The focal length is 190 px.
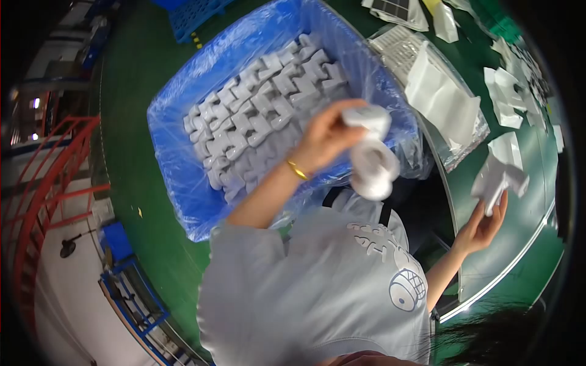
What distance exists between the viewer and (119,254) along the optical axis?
1965 millimetres

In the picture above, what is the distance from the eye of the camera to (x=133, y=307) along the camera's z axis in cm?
162.8

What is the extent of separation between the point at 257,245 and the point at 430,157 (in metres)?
0.44

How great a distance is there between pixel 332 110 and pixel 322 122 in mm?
24

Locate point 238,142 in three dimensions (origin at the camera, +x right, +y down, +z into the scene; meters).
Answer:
(-0.163, -0.189, 0.655)

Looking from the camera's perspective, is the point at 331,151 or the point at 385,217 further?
the point at 385,217

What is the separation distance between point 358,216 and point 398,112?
25.3 cm

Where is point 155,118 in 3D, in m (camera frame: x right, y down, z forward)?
(-0.477, -0.282, 0.540)

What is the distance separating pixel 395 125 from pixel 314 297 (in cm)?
36.8

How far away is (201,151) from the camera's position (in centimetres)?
69.6

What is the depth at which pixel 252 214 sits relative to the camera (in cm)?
31.3

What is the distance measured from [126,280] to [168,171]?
2507 millimetres

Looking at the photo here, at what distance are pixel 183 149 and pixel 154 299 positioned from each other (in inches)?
97.21

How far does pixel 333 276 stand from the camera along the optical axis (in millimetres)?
184

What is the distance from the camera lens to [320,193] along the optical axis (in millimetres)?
486

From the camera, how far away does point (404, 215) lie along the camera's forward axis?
0.55 m

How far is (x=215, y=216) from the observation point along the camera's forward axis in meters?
0.59

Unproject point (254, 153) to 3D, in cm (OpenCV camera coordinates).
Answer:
(-10.9, -15.3, 70.3)

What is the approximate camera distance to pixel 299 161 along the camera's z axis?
0.26 m
